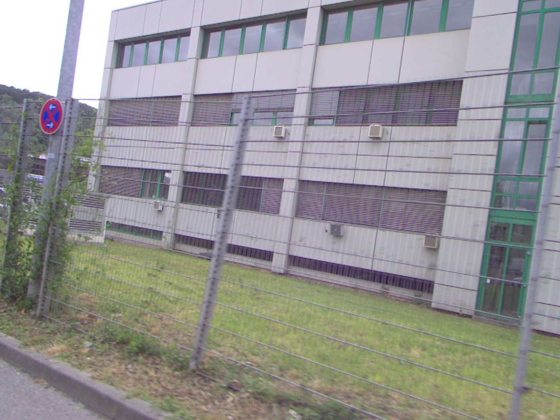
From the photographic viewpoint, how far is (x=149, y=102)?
4694 mm

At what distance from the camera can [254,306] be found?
6890mm

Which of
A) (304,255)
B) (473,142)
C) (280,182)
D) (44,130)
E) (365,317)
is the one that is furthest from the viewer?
(280,182)

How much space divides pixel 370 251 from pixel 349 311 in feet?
31.1

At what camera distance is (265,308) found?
6.71 m

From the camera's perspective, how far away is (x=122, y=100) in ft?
15.9

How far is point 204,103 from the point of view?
4.31 meters

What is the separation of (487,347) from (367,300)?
25.7ft

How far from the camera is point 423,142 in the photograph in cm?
289

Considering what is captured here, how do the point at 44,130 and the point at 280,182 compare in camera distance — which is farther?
the point at 280,182

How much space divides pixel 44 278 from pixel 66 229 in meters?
0.62

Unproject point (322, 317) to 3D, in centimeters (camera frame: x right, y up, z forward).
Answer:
(65, -158, 665)

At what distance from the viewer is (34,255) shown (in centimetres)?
971

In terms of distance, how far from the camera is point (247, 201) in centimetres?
2206

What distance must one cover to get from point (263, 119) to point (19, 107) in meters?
3.81

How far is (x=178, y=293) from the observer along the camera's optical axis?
7702 millimetres

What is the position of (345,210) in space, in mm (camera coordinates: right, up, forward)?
(2802, -12, 18602)

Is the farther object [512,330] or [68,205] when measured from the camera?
[512,330]

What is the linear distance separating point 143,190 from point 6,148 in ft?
69.0

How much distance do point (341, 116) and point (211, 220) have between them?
19.8m

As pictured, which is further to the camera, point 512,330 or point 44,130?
point 512,330

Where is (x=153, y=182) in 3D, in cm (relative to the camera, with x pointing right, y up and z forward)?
(-746, 152, 2687)

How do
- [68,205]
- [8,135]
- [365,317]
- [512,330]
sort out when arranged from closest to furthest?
[68,205] < [8,135] < [365,317] < [512,330]
